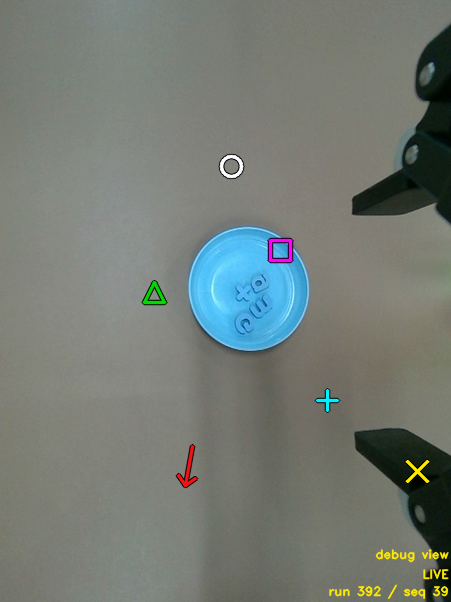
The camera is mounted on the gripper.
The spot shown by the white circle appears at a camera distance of 60.8 centimetres.
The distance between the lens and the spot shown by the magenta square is 59.7 centimetres.
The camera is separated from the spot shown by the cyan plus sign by 61.4 centimetres.
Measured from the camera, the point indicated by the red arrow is 56.3 centimetres away.
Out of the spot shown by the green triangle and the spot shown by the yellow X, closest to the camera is the spot shown by the yellow X.
